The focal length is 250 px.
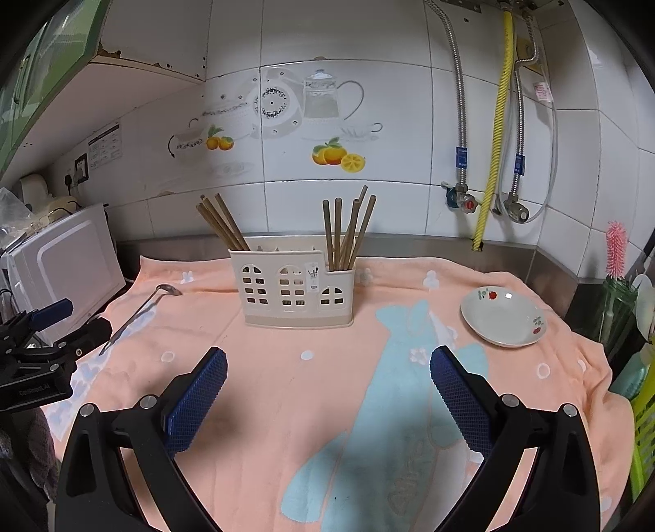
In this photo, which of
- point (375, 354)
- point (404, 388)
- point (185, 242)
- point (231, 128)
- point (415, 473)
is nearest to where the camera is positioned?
point (415, 473)

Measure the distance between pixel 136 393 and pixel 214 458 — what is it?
171mm

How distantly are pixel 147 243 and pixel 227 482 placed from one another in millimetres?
581

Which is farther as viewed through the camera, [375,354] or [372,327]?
[372,327]

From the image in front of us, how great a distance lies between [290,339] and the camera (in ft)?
1.32

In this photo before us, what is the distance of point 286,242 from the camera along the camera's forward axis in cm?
41.4

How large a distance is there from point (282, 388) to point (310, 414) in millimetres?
56

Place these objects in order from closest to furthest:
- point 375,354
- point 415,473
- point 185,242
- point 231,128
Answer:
1. point 415,473
2. point 375,354
3. point 231,128
4. point 185,242

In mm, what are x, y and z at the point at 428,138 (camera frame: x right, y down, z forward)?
(194, -268, 398)

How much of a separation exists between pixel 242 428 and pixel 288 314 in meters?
0.20

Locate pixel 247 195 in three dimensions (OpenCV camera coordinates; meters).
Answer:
(-0.164, -0.172, 0.484)

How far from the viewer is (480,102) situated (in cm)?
33.9

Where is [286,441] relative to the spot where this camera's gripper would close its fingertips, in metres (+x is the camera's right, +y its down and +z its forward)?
(-0.047, 0.150, 0.112)

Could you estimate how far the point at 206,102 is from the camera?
0.38 metres

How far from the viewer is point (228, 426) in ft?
0.83

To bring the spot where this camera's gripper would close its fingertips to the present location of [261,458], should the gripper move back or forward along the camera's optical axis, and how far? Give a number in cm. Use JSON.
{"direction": "forward", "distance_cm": 9.1}

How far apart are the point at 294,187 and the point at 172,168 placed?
297 millimetres

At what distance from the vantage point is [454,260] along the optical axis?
48.6 cm

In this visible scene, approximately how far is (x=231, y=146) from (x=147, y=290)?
1.298 ft

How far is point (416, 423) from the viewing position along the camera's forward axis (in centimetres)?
25.5

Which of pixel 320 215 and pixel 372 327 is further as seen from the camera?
pixel 320 215

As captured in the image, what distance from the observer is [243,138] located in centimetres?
42.5

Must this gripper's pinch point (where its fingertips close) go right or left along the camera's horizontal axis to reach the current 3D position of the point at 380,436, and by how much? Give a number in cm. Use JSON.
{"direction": "right", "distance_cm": 6.1}

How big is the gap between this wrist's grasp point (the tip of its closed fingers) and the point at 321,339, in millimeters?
280

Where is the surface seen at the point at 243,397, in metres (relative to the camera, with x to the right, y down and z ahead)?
(-0.110, 0.157, 0.295)

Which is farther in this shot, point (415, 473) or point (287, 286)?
point (287, 286)

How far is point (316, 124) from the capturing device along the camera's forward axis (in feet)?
1.33
